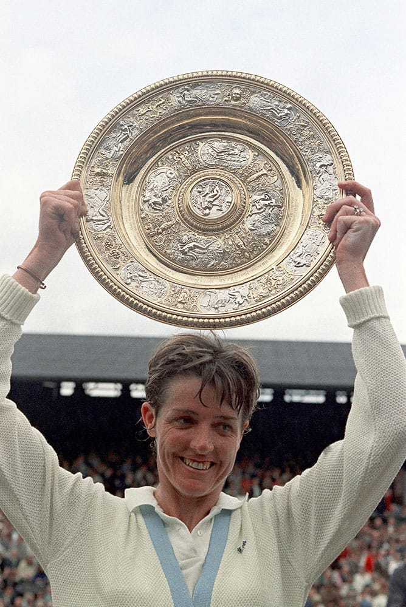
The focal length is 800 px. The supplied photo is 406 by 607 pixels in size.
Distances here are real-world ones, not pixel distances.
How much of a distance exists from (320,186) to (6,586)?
10.6 m

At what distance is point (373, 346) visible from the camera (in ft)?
7.39

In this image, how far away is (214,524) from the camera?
2342mm

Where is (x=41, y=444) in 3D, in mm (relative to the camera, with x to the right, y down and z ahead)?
(-465, 406, 2312)

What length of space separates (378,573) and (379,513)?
4.35 m

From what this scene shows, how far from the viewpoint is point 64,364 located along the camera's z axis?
17.1 m

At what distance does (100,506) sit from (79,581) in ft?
0.74

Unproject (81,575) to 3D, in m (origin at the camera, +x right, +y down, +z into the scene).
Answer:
(-0.34, 0.76, 2.22)

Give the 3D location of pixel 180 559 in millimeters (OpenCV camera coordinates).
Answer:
(-63, 714, 2230)

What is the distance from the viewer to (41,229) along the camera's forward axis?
2.49m

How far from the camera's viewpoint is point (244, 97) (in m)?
3.54

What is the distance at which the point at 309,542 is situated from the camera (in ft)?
7.69

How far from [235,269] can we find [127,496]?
1.30 m

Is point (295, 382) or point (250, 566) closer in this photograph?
point (250, 566)

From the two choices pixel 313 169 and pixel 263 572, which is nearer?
pixel 263 572

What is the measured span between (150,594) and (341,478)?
0.63 metres

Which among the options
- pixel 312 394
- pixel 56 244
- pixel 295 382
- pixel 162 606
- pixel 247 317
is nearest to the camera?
pixel 162 606

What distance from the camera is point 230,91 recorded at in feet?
11.5

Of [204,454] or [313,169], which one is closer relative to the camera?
[204,454]

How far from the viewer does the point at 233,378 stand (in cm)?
234

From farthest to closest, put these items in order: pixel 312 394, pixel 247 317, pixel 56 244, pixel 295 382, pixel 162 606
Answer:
pixel 312 394 → pixel 295 382 → pixel 247 317 → pixel 56 244 → pixel 162 606

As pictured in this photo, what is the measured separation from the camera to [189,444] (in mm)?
2291

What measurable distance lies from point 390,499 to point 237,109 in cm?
1502
